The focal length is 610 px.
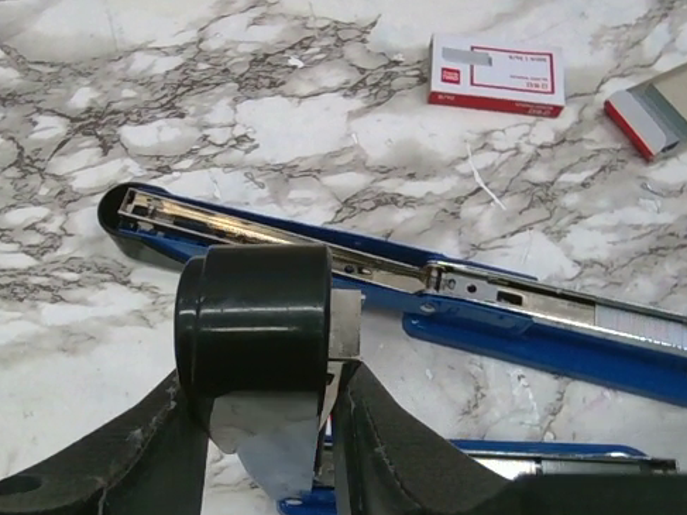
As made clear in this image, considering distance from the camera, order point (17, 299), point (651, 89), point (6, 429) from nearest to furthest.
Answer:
point (6, 429) → point (17, 299) → point (651, 89)

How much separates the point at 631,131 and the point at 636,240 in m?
0.06

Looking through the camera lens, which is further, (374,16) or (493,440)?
(374,16)

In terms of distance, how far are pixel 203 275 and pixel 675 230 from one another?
26.5 centimetres

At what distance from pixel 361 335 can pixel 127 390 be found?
10.2cm

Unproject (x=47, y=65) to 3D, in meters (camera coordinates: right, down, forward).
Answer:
(-0.157, -0.101, 0.318)

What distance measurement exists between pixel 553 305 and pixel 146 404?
0.19 metres

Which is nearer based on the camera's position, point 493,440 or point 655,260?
point 493,440

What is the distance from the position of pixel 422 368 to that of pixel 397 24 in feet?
0.64

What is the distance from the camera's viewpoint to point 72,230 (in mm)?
277

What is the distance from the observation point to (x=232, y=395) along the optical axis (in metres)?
0.12

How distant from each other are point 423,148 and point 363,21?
8.9 cm

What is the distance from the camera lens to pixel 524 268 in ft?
0.94

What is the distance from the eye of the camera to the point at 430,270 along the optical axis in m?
0.26

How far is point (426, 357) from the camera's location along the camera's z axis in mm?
264

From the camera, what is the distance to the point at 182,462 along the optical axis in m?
0.11

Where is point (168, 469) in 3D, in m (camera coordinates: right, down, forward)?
(-0.028, 0.034, 0.095)

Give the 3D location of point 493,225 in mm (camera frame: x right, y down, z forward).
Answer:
(70, -15, 296)

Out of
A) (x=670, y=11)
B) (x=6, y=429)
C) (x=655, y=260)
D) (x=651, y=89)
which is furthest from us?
(x=670, y=11)

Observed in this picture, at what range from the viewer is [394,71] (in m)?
0.33

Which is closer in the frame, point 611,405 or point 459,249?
point 611,405

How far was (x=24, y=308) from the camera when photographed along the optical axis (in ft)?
0.85

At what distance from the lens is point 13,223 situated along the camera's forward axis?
0.905 feet
